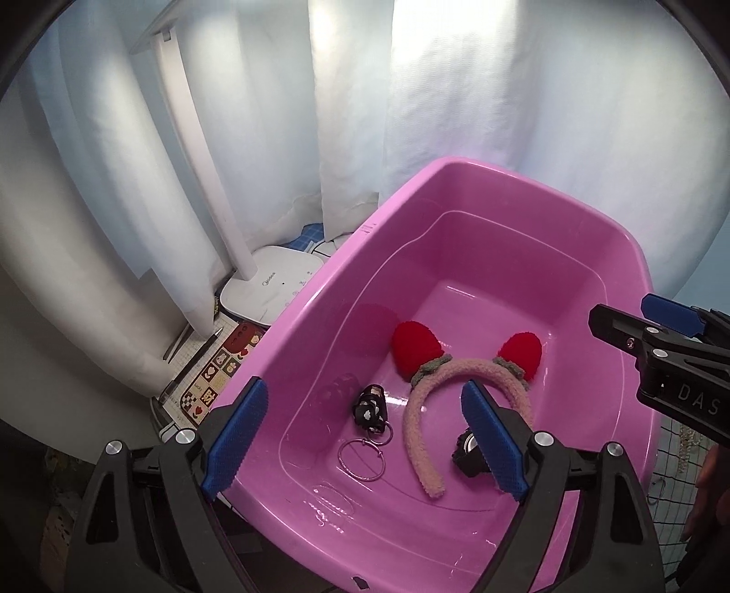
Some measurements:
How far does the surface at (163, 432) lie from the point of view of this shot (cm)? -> 27.5 centimetres
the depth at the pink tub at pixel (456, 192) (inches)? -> 11.2 inches
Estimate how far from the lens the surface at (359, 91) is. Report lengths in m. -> 0.264 metres
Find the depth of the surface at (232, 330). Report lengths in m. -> 0.372 metres
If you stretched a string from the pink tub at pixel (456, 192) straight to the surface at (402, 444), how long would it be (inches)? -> 11.2 inches
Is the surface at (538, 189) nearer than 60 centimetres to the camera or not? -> yep
